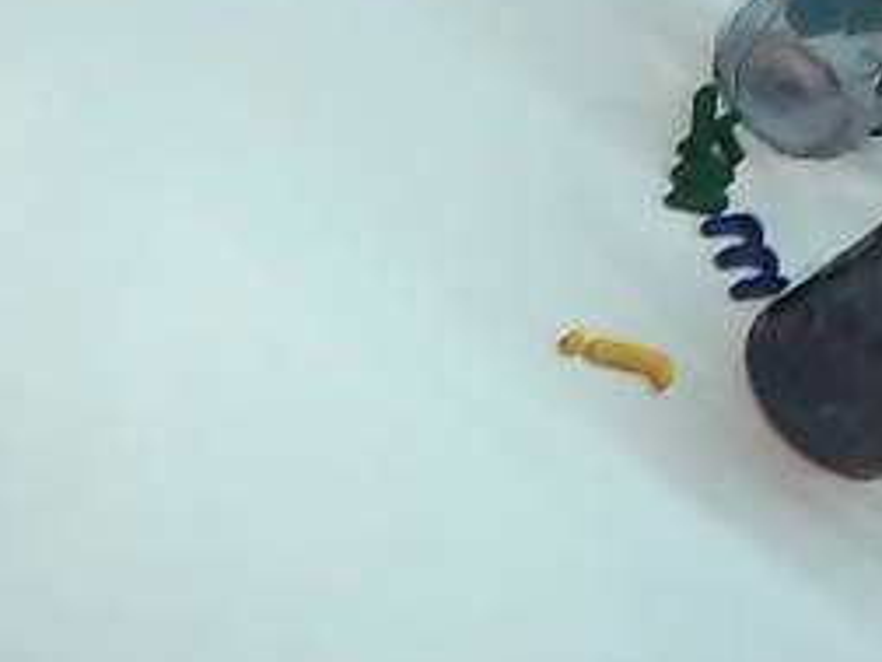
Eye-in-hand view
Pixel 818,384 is 1 inch above the table.
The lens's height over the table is 18 inches.
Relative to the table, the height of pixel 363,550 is 0 inches.
